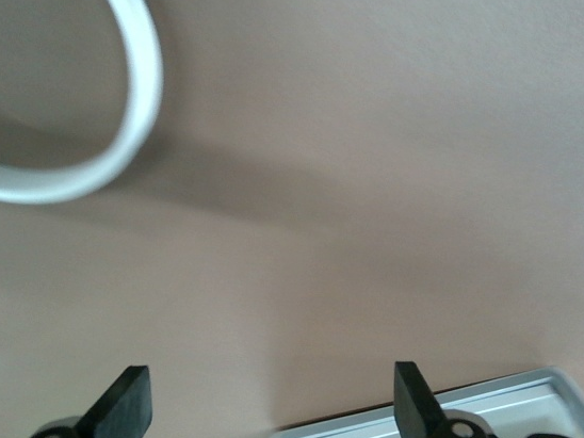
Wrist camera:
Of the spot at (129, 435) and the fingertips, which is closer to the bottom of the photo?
the spot at (129, 435)
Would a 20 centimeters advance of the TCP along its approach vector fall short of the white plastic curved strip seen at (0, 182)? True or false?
false
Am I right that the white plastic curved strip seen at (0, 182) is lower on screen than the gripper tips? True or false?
false
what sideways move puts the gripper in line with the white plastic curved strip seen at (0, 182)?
left by 0.16 meters
